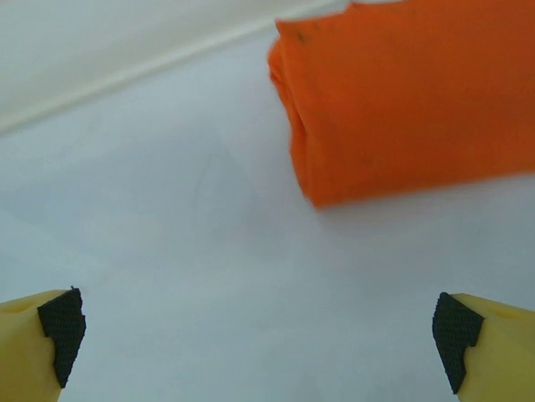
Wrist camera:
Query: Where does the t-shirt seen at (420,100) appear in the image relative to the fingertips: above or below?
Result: above
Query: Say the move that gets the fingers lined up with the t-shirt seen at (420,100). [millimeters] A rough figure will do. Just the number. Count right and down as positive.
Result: [+117, -9]
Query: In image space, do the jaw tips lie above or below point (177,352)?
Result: above
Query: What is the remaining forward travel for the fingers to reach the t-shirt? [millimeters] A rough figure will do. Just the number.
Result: 189
